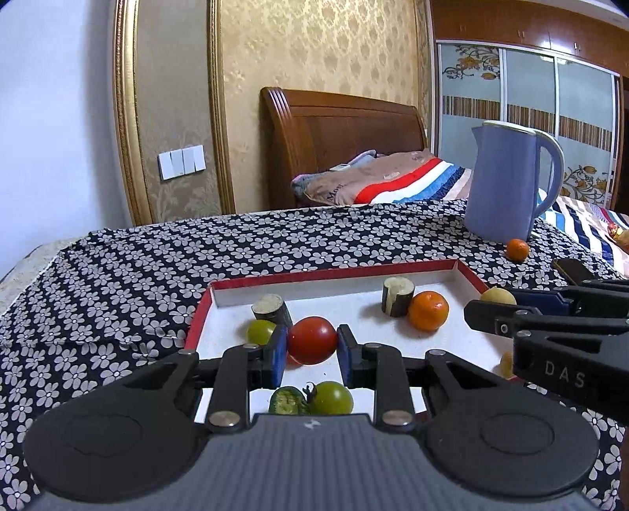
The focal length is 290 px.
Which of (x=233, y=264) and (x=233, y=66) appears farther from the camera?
(x=233, y=66)

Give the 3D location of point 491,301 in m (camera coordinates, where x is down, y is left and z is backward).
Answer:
(0.025, -0.114, -0.160)

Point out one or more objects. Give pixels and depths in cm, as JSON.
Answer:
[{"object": "green tomato", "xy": [332, 397], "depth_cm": 19.6}, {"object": "red tray", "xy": [334, 272], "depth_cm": 34.1}, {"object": "cut green fruit", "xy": [287, 400], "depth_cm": 19.8}, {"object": "red tomato", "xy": [313, 340], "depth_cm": 14.1}, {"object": "orange", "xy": [429, 311], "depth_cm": 28.0}]

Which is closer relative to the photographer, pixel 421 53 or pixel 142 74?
pixel 142 74

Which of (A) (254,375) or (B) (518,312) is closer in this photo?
(A) (254,375)

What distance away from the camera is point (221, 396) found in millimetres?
70

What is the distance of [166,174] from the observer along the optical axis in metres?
0.860

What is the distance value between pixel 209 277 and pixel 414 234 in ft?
1.194

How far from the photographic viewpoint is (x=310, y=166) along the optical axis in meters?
1.275

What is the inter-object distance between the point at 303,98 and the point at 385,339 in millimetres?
1276

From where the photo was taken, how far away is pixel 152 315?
1.065 feet

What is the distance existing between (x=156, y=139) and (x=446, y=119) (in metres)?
3.302

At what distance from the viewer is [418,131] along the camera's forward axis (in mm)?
2269

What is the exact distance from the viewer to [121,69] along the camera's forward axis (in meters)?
0.601

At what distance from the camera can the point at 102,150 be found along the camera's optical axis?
734 mm

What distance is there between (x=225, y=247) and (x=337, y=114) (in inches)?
48.35

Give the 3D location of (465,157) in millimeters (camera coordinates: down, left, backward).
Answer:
(-1225, -1824, -2985)

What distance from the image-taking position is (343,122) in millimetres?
1466
